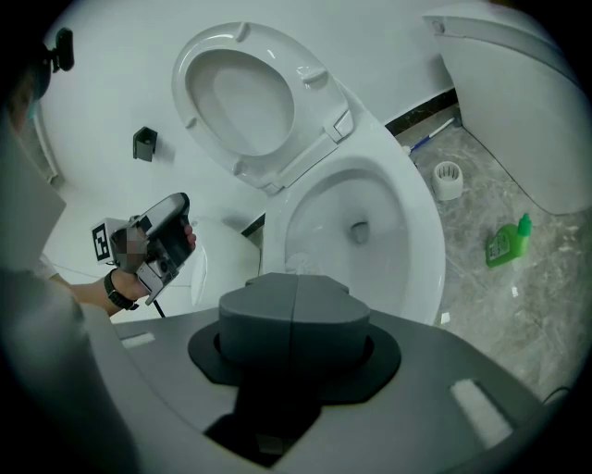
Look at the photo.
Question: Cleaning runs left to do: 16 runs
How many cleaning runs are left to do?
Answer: There are 16 cleaning runs left to do.

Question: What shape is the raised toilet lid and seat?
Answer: Oval

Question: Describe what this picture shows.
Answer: A fisheye view over a grey gripper shows an open white toilet in a bathroom, with a green bottle and a white roll on the grey floor and a person's hand holding a device on the left.

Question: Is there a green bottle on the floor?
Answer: Yes, there is.

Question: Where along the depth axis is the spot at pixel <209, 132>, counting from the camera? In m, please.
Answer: About 0.28 m.

